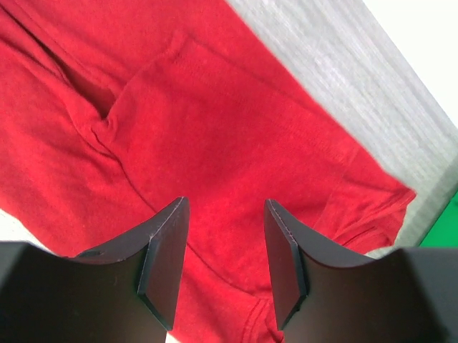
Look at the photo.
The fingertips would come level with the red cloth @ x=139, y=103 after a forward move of 4.0 inches.
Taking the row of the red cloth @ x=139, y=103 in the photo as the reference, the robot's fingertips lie below it.
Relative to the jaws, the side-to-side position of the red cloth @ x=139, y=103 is 2.8 inches to the left.
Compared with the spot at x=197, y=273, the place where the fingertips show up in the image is higher.
